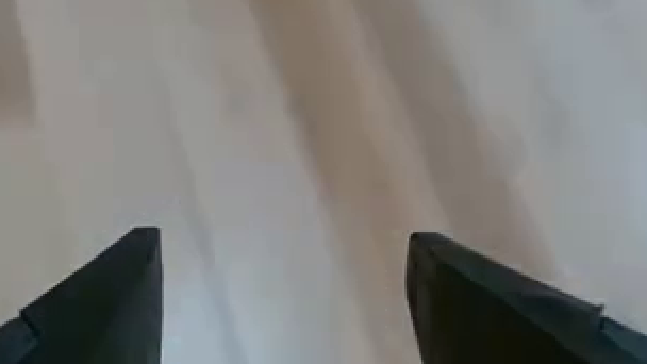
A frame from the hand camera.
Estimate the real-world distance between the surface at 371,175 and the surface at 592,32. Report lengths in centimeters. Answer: Approximately 16.1 cm.
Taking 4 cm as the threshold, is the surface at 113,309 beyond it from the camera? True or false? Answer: True
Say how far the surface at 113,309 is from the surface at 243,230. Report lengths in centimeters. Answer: The distance is about 15.2 cm.
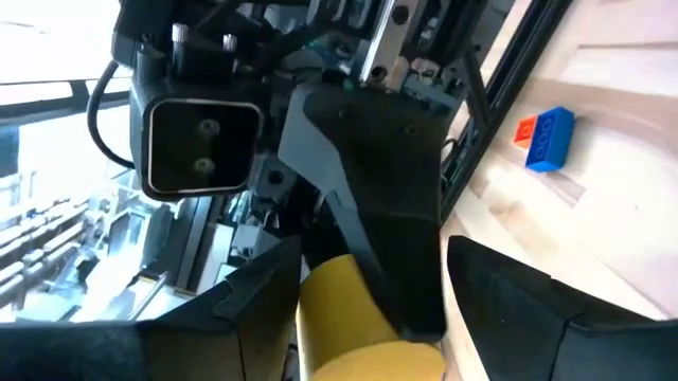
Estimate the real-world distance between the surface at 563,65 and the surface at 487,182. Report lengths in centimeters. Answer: Approximately 16.9 cm.
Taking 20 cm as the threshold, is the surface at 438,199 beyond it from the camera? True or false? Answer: False
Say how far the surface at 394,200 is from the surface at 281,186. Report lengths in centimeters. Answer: The distance is about 7.5 cm.
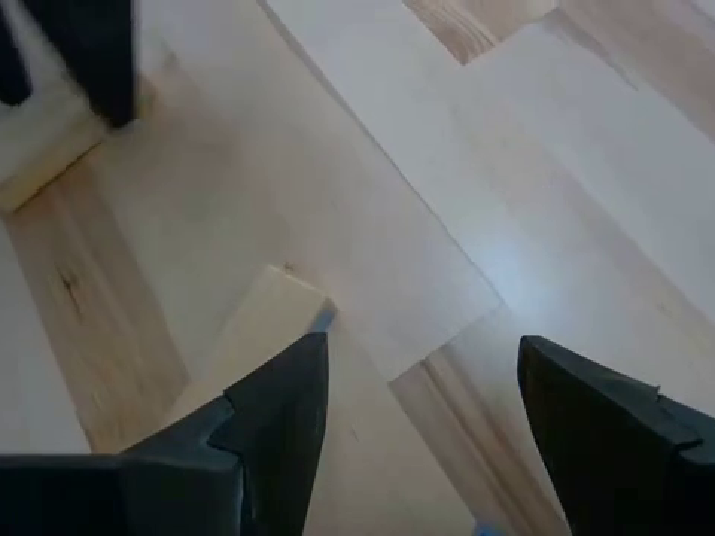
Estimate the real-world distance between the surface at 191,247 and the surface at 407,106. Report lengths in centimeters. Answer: Approximately 9.2 cm.
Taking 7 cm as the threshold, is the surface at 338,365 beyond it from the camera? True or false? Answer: True
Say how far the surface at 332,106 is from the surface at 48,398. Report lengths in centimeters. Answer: The distance is about 14.0 cm.
